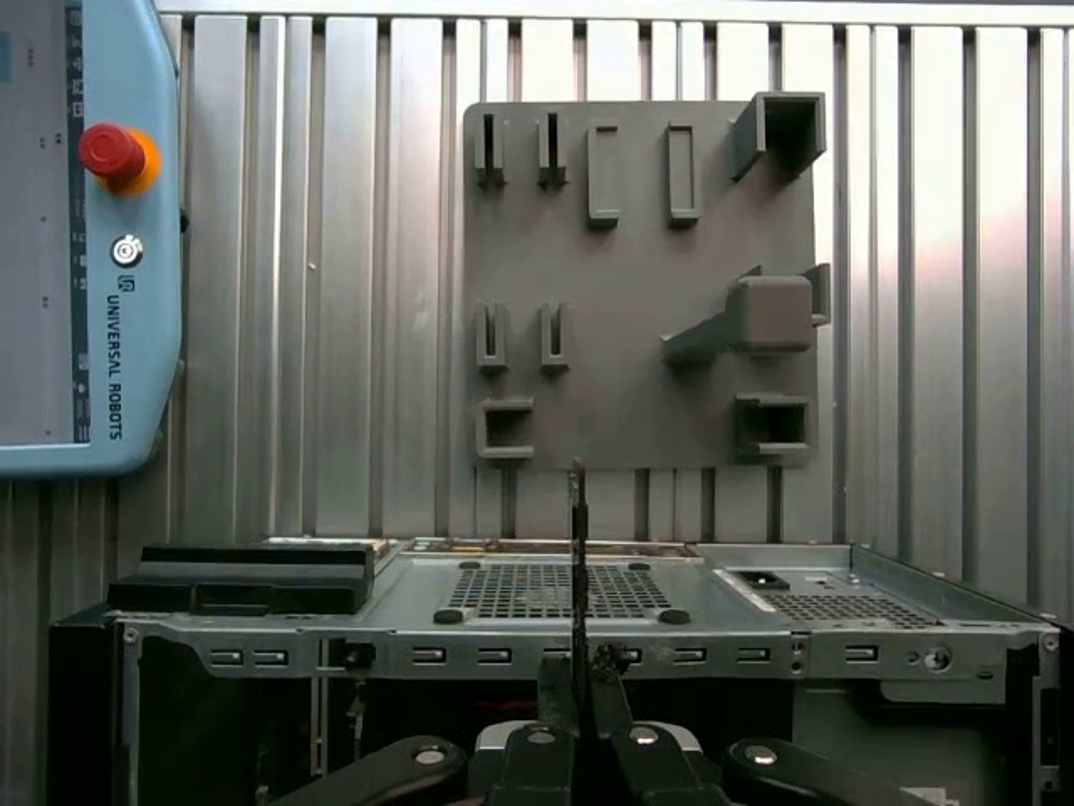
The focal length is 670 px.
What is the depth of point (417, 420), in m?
0.40
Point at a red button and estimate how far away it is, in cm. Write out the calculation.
Location: (109, 151)
Edges: (97, 175), (126, 131)
Size in pixels = sqrt((126 - 97)**2 + (175 - 131)**2) = 53 px
Actual size ~ 2.8 cm
Depth = focal length * actual size / size in pixels = 670 * 2.8 / 53 = 35.4 cm
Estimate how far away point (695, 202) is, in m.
0.38
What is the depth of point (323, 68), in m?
0.40
